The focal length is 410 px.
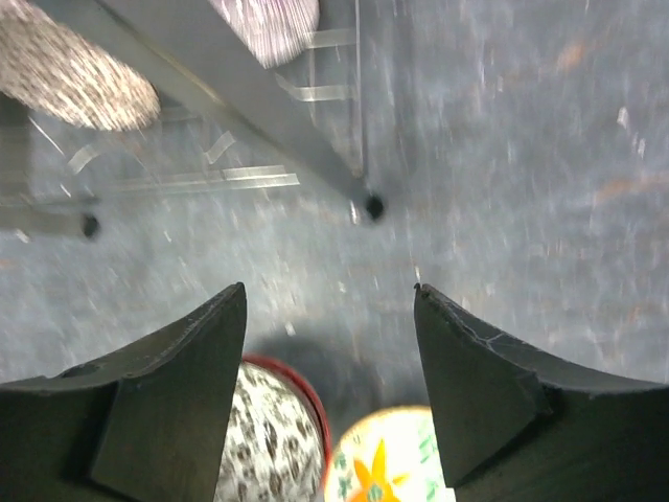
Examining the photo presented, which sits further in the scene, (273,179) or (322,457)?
(273,179)

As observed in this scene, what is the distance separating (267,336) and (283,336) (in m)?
0.014

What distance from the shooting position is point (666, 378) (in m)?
0.273

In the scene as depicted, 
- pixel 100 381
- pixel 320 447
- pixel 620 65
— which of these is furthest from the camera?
pixel 620 65

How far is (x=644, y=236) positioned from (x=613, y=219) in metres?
0.023

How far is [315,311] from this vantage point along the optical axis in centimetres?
32.7

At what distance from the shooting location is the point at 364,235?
319 mm

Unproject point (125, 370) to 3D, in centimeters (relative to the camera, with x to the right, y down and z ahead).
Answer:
(-3.9, 2.2, 7.6)

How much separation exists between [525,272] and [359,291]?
0.122 m

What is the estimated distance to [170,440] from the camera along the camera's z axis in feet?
0.266

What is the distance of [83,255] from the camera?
37.5 cm

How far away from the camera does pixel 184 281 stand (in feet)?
1.155

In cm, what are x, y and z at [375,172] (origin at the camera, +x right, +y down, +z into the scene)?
(3.2, -6.2, 31.8)

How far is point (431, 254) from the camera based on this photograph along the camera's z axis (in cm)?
30.8

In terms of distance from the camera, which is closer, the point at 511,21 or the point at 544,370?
the point at 544,370

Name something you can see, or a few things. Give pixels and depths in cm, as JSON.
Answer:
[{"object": "speckled bowl", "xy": [277, 439], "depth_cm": 26.1}, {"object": "floral bowl", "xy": [382, 459], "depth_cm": 29.9}]

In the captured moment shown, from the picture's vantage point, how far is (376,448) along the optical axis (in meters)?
0.291

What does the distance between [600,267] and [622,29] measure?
166 millimetres
